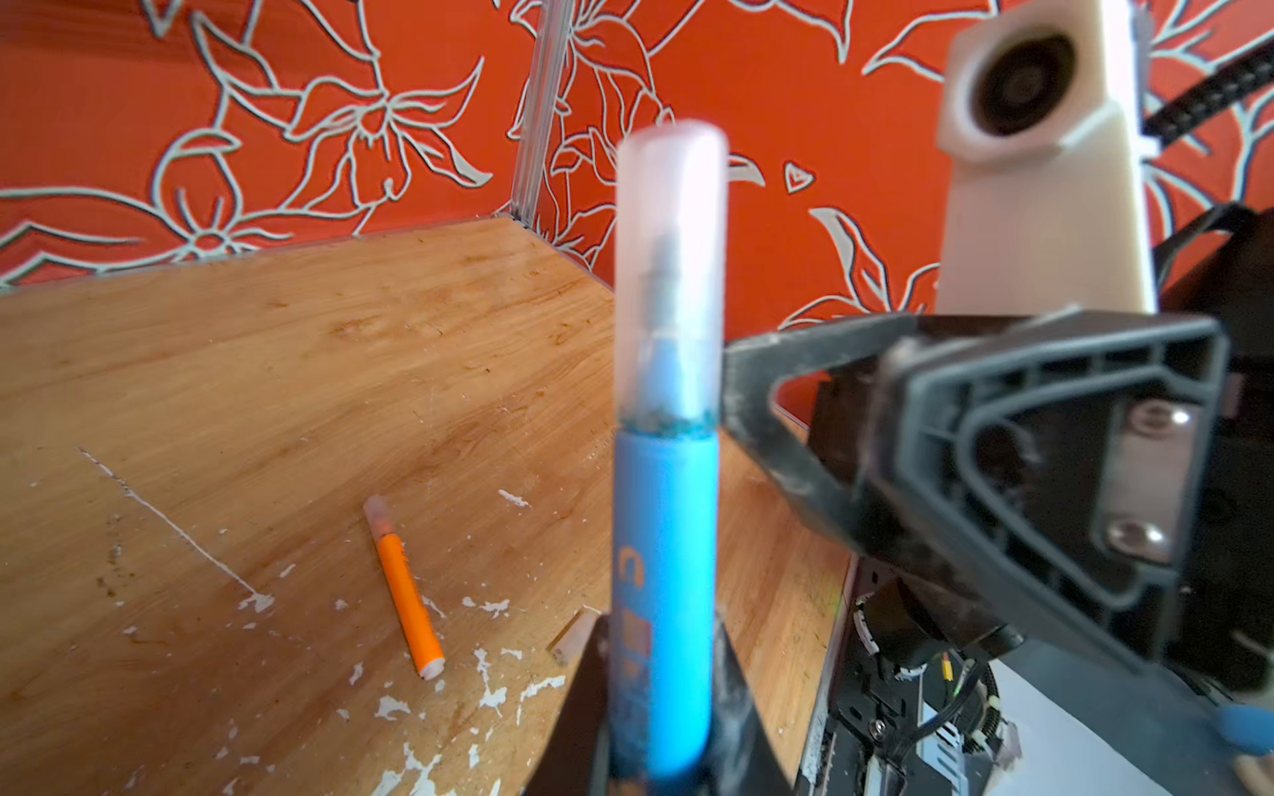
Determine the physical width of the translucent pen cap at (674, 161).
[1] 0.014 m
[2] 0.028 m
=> 1
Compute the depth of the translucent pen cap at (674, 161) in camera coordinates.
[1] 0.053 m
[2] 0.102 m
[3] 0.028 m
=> 1
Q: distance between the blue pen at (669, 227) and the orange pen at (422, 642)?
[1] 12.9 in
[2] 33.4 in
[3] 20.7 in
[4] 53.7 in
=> 1
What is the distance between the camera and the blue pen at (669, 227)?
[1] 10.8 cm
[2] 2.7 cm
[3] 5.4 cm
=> 3
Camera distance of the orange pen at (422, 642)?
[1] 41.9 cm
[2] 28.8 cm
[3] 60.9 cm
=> 2
